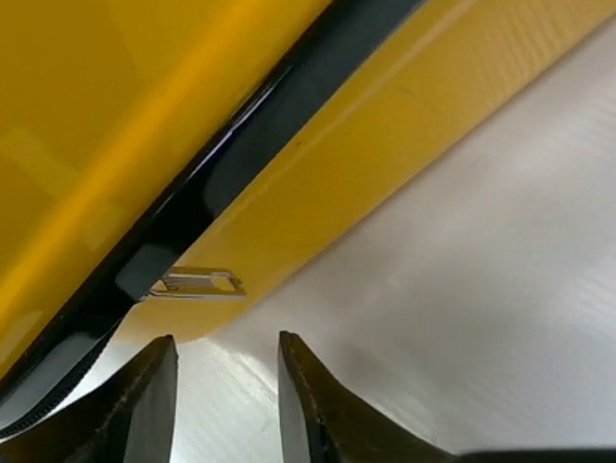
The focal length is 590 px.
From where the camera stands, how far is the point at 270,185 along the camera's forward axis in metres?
0.146

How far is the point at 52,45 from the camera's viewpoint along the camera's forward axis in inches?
3.20

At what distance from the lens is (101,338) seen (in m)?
0.123

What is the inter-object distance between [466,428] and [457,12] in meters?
0.131

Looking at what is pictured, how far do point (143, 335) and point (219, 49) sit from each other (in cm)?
11.3

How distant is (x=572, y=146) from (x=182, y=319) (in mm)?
139

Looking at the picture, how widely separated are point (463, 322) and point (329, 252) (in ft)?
0.192

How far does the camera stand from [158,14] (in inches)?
3.38

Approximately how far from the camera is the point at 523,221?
20.4 centimetres

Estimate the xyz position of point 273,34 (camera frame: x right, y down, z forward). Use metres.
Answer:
(-0.006, -0.031, 0.096)

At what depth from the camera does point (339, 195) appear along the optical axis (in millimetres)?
178

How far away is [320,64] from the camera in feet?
0.331

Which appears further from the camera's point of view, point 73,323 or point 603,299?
point 603,299

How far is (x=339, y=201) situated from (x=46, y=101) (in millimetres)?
109

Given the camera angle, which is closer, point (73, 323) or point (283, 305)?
point (73, 323)

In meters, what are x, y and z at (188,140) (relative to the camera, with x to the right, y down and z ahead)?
(-0.021, -0.016, 0.101)

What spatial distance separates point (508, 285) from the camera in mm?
201

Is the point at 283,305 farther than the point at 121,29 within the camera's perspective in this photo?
Yes

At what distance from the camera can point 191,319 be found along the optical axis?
0.626 feet

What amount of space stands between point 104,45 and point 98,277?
0.148 ft

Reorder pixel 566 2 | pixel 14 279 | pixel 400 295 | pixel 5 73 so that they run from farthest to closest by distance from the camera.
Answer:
1. pixel 400 295
2. pixel 566 2
3. pixel 14 279
4. pixel 5 73

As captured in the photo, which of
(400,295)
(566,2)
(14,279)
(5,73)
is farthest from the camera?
(400,295)

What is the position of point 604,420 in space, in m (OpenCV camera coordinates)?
(0.088, 0.056, 0.179)
